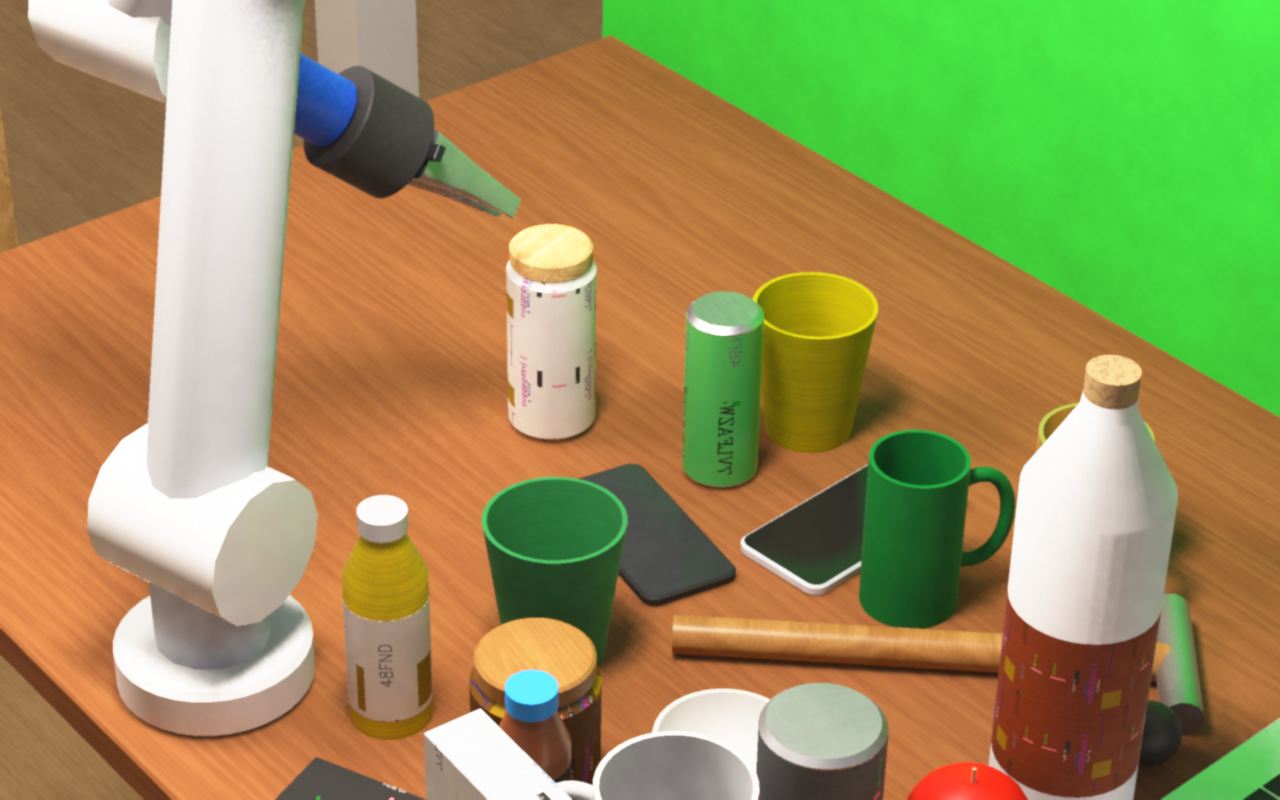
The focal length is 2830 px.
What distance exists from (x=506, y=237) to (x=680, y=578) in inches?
18.55

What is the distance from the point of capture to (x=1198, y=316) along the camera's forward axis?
2.091 meters

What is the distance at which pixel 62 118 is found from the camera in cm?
397.5

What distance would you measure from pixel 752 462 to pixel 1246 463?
0.354 m

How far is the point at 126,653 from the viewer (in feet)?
5.788

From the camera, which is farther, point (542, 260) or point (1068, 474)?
point (542, 260)

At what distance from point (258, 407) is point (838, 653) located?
0.406 m

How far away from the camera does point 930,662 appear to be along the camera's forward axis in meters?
1.804

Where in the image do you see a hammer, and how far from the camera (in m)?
(930, 649), 1.801 m

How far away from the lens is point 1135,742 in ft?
5.438

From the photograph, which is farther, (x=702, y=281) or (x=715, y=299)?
(x=702, y=281)

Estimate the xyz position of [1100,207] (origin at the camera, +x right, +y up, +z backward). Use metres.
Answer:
(0.346, 0.145, -2.132)

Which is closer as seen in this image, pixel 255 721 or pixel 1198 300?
pixel 255 721

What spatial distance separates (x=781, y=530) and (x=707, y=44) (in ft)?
2.149

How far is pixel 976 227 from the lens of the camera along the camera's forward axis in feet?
7.388

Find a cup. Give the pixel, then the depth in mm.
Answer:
[813,357], 1956 mm

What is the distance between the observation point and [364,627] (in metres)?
1.706

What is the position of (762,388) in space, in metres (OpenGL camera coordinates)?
(0.087, 0.008, -2.011)

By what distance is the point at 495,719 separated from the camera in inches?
64.96
